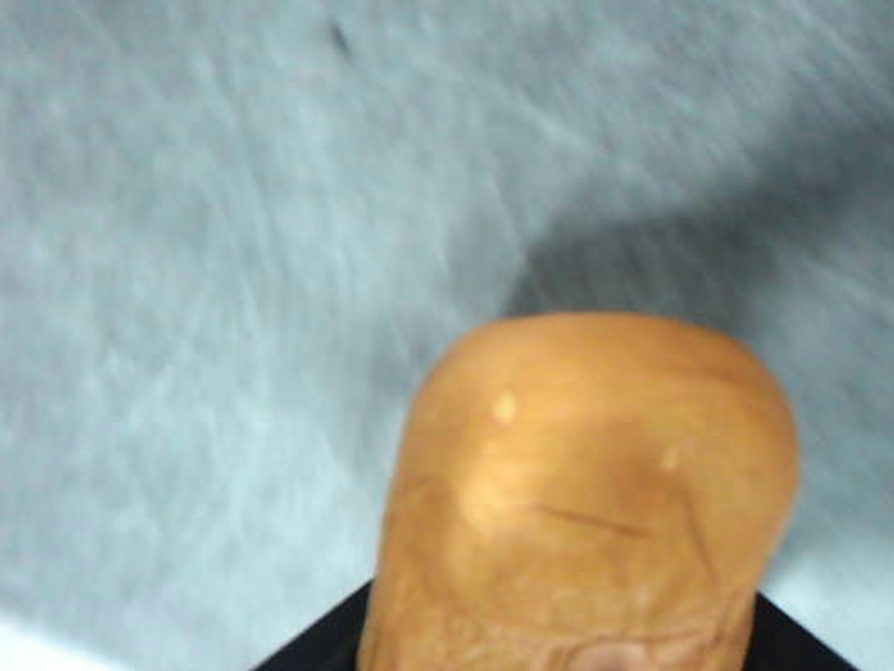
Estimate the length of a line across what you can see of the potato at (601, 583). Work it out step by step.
Physical size ≈ 4.2 cm
Edge pixels: (380, 541), (753, 613)
Size in the image = √((753 − 380)² + (613 − 541)²) = 380 px
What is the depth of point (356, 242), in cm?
11.4
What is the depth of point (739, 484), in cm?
8.0
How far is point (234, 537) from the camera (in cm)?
14.2
